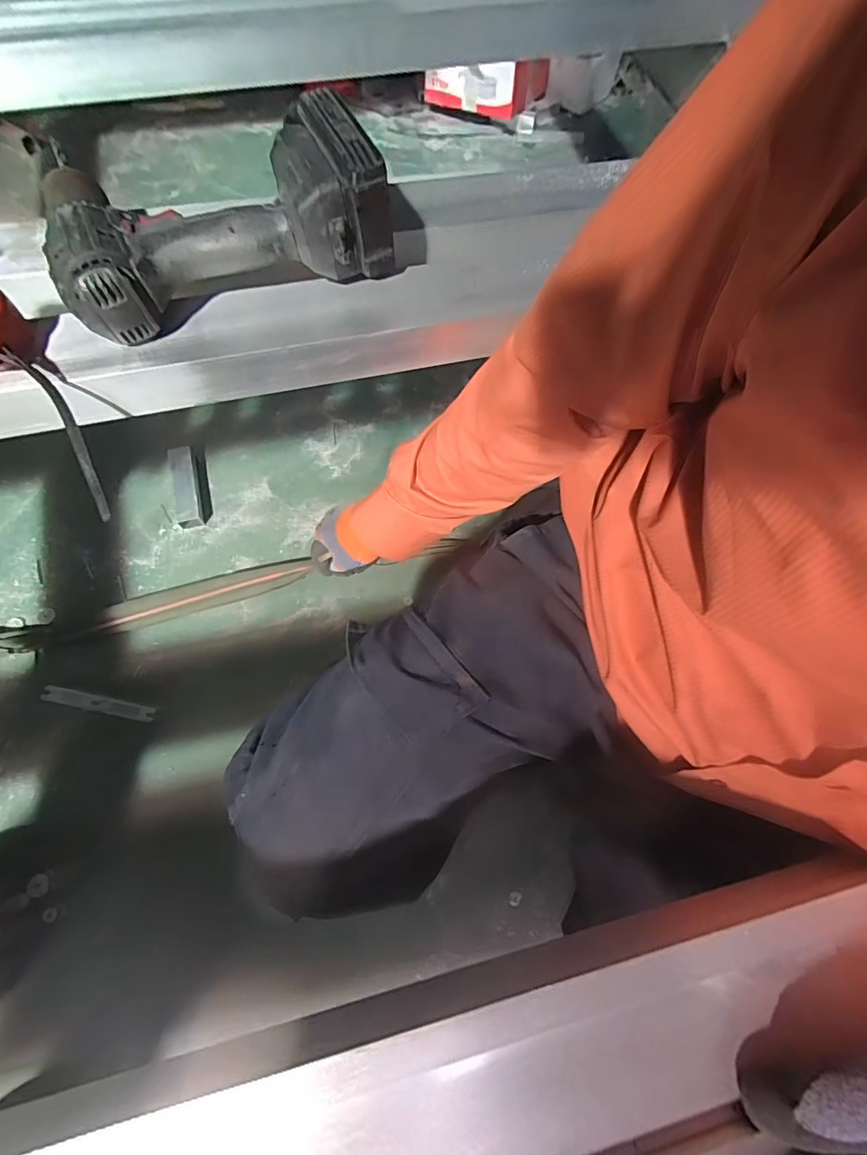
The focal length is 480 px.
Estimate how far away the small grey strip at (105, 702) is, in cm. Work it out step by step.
Edges: (42, 691), (155, 717)
Actual size across the view ≈ 18.5 cm
Size in the image = √((155 - 42)² + (717 - 691)²) = 116 px
Distance from the camera = focal length × actual size / size in the image = 480 × 18.5 / 116 = 76.6 cm
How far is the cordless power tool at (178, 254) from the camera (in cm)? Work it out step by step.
Edges: (42, 249), (388, 188)
Actual size across the view ≈ 24.8 cm
Size in the image = √((388 - 42)² + (249 - 188)²) = 351 px
Distance from the camera = focal length × actual size / size in the image = 480 × 24.8 / 351 = 33.9 cm
